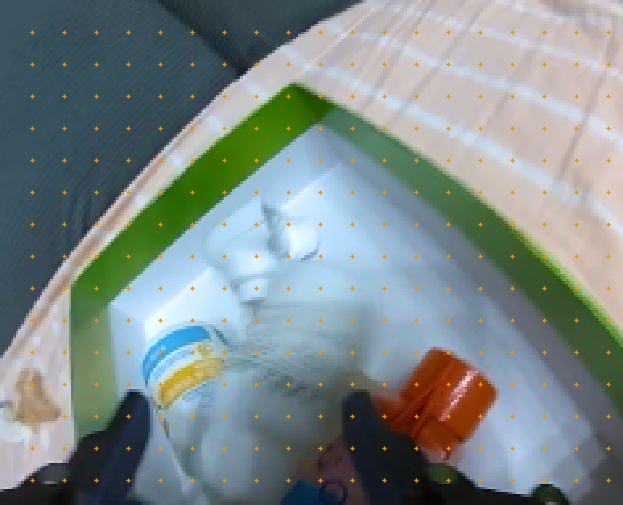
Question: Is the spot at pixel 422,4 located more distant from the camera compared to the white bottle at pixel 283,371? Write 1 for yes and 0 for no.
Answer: 1

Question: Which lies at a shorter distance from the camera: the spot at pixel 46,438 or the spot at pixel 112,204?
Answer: the spot at pixel 46,438

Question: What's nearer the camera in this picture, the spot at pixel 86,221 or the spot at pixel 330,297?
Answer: the spot at pixel 330,297

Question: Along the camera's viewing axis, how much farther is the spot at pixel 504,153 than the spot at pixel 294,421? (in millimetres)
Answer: 75 mm

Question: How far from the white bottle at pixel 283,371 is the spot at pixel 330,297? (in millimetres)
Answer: 40 mm

